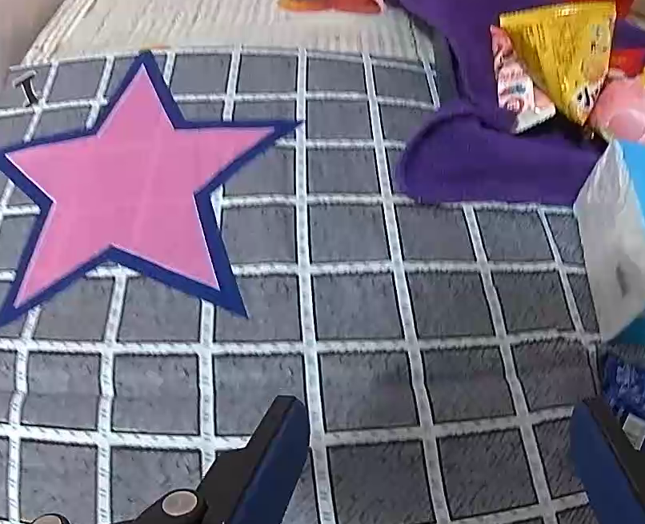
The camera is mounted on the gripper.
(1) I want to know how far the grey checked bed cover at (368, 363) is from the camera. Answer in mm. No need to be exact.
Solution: 196 mm
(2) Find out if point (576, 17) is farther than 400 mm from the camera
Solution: no
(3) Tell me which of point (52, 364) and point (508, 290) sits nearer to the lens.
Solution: point (52, 364)
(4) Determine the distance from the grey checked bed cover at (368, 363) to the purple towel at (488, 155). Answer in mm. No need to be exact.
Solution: 117 mm
